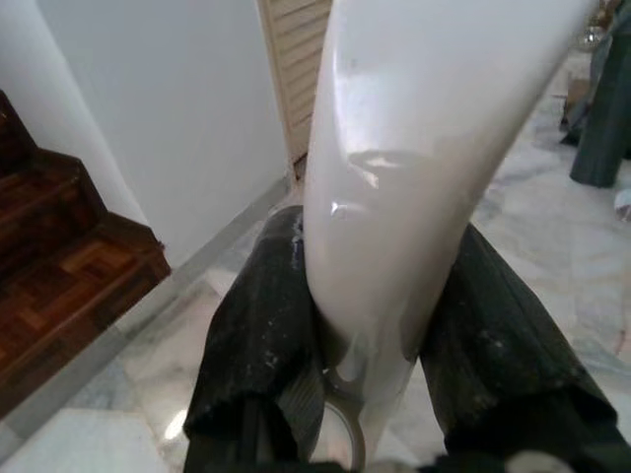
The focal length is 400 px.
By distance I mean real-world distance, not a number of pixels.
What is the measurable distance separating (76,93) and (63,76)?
0.042 m

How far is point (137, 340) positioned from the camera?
1.092m

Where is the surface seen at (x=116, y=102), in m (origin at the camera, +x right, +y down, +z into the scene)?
(-0.466, -0.302, 0.931)

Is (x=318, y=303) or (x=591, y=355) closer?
(x=318, y=303)

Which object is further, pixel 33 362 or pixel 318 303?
pixel 33 362

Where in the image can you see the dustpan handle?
[385, 187]

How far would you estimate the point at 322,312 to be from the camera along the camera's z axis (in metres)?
0.062

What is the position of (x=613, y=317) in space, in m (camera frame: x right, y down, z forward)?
(0.685, 0.196, 0.931)

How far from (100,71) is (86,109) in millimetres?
91

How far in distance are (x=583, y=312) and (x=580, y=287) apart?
0.080 meters

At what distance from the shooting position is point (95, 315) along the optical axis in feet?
3.210

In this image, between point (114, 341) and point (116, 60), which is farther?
point (114, 341)

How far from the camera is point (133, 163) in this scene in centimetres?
99.0

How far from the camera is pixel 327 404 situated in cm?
7.5

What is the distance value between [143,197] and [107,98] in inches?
9.75

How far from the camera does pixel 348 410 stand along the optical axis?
0.075 meters

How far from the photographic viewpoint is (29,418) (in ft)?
2.972

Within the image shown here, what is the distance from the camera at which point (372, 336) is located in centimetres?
6.1
